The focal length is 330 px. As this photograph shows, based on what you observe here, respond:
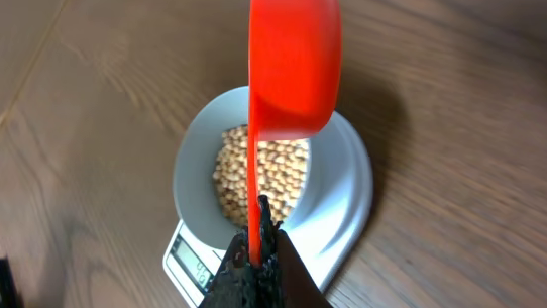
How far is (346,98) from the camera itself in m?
0.290

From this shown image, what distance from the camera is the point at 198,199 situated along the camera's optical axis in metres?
0.263

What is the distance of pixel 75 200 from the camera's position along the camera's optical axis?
0.491 m

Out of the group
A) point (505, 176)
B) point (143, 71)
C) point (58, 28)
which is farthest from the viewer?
point (58, 28)

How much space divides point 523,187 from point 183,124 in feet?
1.079

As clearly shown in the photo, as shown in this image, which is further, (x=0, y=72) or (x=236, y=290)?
(x=0, y=72)

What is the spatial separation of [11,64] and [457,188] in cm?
92.9

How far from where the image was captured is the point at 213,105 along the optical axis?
0.256 m

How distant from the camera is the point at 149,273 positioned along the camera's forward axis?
367 millimetres

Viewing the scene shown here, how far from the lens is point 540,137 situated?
21.4cm

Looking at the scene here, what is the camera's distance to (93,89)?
1.793ft

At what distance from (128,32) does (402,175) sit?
1.613 feet

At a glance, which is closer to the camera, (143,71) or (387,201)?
(387,201)

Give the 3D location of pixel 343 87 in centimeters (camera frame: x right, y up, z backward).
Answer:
(6.2, 5.9, -29.4)

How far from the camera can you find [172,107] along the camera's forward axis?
0.416 m

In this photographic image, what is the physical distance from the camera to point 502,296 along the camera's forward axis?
206 millimetres

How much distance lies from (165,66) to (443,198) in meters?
0.377

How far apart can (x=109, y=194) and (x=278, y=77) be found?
0.427m

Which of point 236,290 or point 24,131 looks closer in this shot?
point 236,290

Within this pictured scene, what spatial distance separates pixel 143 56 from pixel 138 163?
0.173 meters

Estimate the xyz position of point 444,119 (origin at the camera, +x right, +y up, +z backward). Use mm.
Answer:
(124, 25, -245)

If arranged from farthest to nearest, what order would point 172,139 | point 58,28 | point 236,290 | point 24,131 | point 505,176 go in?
point 58,28 → point 24,131 → point 172,139 → point 505,176 → point 236,290

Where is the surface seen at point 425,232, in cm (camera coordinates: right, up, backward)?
(10.4, -5.4, -23.5)
